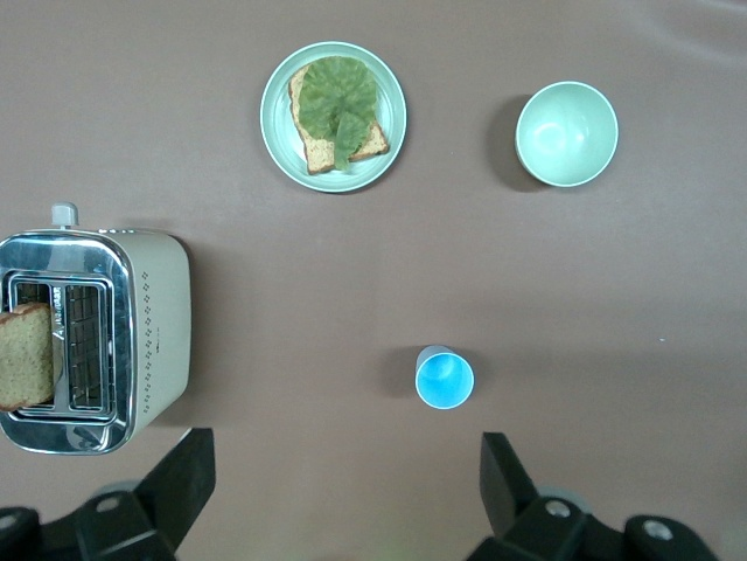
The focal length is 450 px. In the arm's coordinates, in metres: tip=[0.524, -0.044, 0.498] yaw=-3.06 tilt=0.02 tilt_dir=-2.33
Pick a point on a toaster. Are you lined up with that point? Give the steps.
Toaster: at (112, 285)
Where the gripper would land: (366, 301)
Gap right in the picture: about -0.272 m
Gap up in the picture: about 0.041 m
Picture right, in the arm's axes = (cos(yaw), sin(yaw)) = (cos(-3.06), sin(-3.06)) = (-0.997, -0.082)
Picture up, in the arm's axes = (-sin(yaw), cos(yaw)) = (0.082, -0.997)
Move = gap right * picture right + gap up * picture up = -0.272 * (-0.997, -0.082) + 0.041 * (0.082, -0.997) = (0.275, -0.019) m
Goal = tip + move = (0.524, -0.044) + (0.275, -0.019) = (0.799, -0.063) m
Length of the move = sqrt(0.275^2 + (-0.019)^2) = 0.276 m
Lined up (within 0.02 m)? 0.276 >= 0.02, so no
